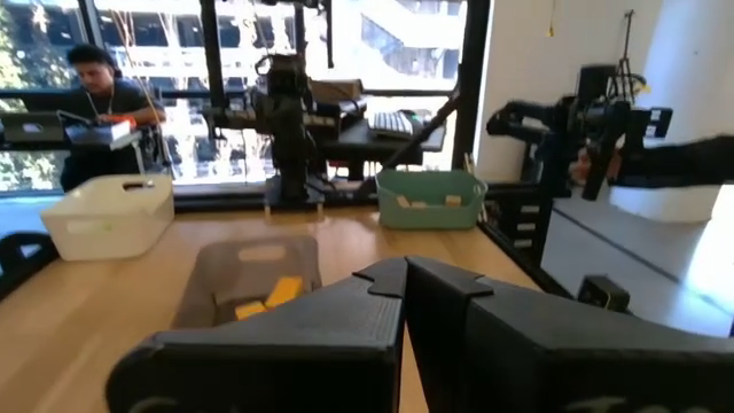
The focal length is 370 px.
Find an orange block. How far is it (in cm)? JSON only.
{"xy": [289, 287], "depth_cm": 45.5}
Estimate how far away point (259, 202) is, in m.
0.778
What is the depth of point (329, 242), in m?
0.648
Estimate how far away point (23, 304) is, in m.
0.469
